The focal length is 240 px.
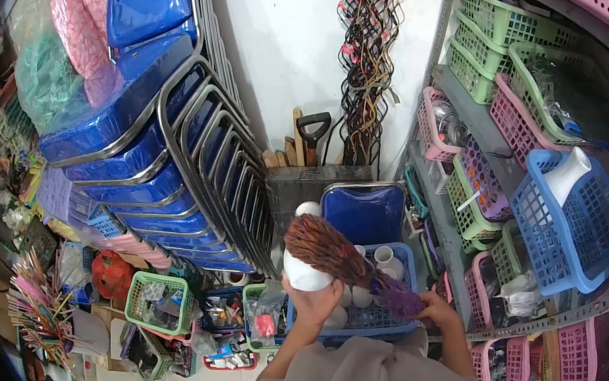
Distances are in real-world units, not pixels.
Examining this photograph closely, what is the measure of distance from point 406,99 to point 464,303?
0.897 metres

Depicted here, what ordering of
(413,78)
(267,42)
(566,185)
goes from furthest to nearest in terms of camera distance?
(413,78)
(267,42)
(566,185)

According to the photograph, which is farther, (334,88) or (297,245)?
(334,88)

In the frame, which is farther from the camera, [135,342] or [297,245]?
[135,342]

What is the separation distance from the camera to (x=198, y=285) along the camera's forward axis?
54.50 inches

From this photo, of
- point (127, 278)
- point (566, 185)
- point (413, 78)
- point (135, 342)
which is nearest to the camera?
point (566, 185)

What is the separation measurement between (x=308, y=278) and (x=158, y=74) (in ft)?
1.545

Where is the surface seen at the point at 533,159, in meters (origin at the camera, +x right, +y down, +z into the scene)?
(0.434, -0.052, 0.308)

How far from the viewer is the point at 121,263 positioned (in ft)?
3.937

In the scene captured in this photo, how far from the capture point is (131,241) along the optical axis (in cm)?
108.0

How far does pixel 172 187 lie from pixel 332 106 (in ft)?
2.487

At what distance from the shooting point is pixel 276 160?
1072 mm

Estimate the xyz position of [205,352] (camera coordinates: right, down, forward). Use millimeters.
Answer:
(-598, 925, 1094)

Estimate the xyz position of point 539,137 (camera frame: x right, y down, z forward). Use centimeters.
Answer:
(53.7, -11.6, 35.4)

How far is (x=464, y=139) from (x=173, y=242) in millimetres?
1136

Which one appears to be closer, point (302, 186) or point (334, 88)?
point (334, 88)

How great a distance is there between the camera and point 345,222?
936 millimetres

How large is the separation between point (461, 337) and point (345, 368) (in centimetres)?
26.8

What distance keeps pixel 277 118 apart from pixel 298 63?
30.8cm

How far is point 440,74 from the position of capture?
0.732 m

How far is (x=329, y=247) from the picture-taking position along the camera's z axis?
0.361 meters

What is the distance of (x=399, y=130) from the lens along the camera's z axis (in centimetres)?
113.5

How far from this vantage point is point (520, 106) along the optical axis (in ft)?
1.323
